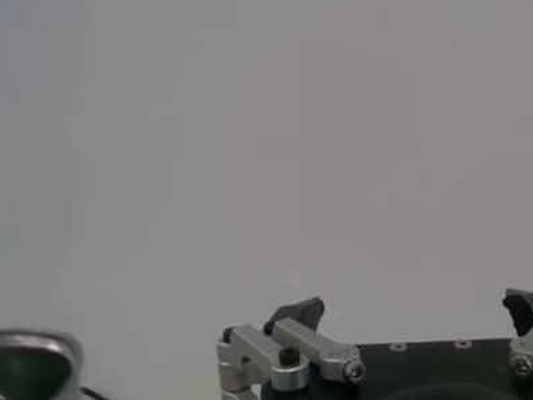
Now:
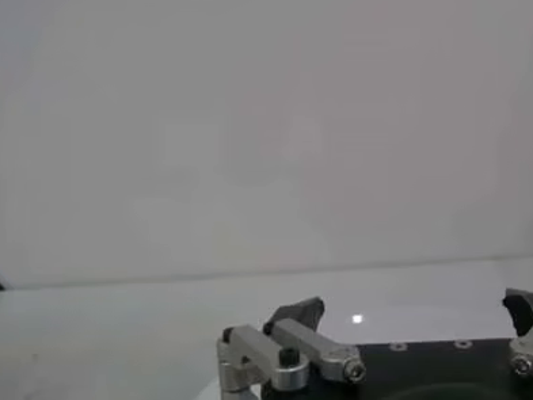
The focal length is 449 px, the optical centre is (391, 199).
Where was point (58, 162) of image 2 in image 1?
[187, 307]
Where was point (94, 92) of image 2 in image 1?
[222, 241]
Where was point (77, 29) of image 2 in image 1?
[210, 181]
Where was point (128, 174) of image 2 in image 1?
[251, 319]
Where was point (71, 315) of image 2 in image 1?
out of view
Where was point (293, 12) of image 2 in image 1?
[422, 155]
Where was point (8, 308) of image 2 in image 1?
out of view
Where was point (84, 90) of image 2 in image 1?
[213, 238]
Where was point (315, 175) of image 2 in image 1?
[445, 323]
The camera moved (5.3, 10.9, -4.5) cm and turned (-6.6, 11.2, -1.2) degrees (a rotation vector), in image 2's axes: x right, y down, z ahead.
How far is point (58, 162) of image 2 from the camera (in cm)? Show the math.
In image 1: (187, 307)
Lens distortion: small
With the camera's turn undone = (187, 307) rotated by (6.6, -11.2, 1.2) degrees = (73, 257)
Parallax in y = 257 - 162 = 95 px
Pixels from centre = 257 - 199 = 58 px
Depth = (focal length * move down - pixels from centre * move ahead) / parallax = (449 * 10.9 - 58 * (-4.5)) / 95 = (4894.1 - (-261)) / 95 = 5155.1 / 95 = 54.3 cm
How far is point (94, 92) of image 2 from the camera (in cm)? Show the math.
In image 1: (222, 241)
Lens distortion: small
With the camera's turn undone = (222, 241) rotated by (6.6, -11.2, 1.2) degrees = (113, 186)
Parallax in y = 186 - 92 = 94 px
Pixels from centre = 186 - 199 = -13 px
Depth = (focal length * move down - pixels from centre * move ahead) / parallax = (449 * 10.9 - (-13) * (-4.5)) / 94 = (4894.1 - 58.5) / 94 = 4835.6 / 94 = 51.4 cm
